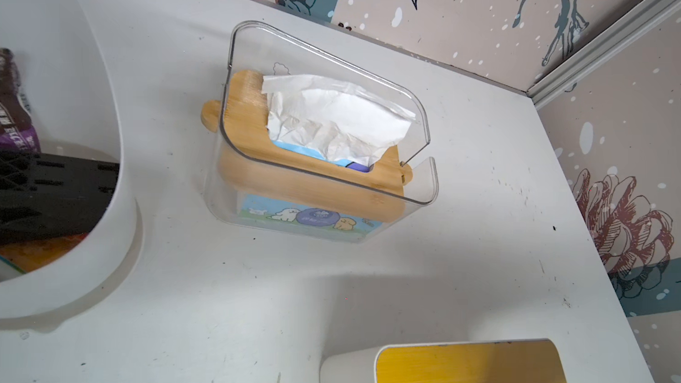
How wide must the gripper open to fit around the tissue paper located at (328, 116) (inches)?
About 2.5 inches

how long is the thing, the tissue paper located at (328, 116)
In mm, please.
About 119 millimetres

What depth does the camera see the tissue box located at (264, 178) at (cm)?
About 21.9 centimetres

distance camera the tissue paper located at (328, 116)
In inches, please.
About 9.5 inches

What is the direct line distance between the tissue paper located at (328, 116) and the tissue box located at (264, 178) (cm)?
About 7.0 centimetres

